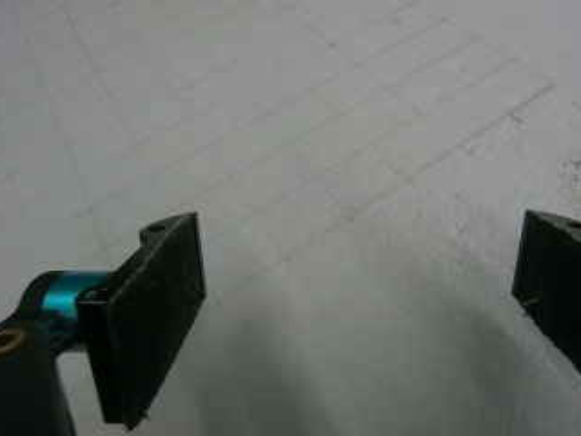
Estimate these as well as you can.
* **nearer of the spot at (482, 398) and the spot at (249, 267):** spot at (482, 398)
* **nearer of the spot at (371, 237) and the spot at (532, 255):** spot at (532, 255)
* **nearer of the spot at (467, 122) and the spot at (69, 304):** spot at (69, 304)
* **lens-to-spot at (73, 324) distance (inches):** 3
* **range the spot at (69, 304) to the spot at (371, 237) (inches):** 3
